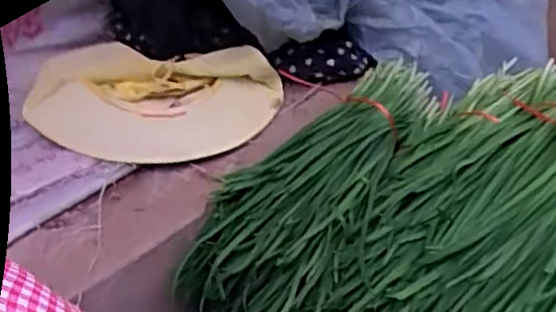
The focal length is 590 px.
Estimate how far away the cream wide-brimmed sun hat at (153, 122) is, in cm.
83.8
